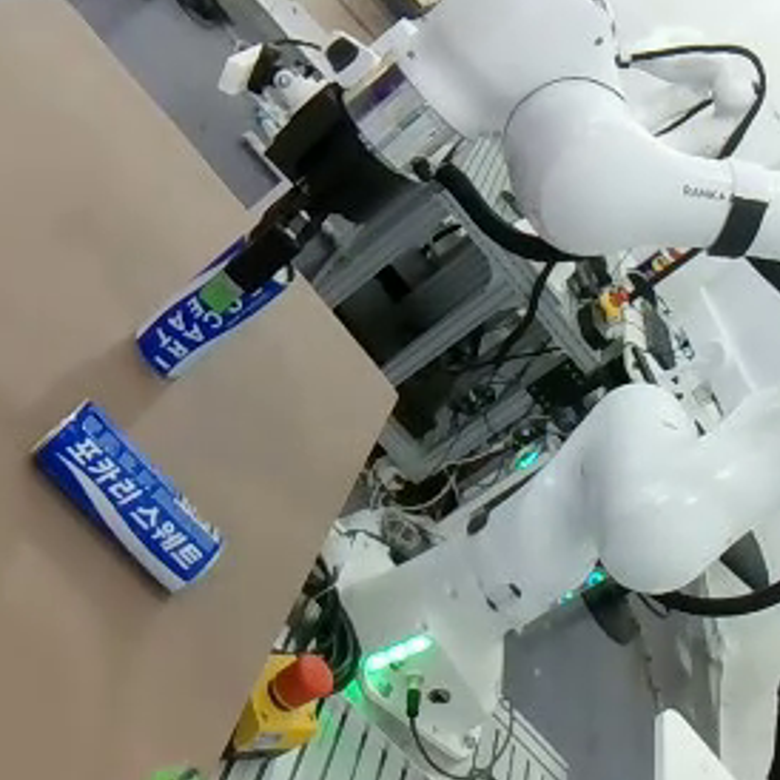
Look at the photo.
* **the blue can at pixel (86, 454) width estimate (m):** 0.05
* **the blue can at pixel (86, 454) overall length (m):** 0.13
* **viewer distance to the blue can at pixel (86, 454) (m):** 0.62
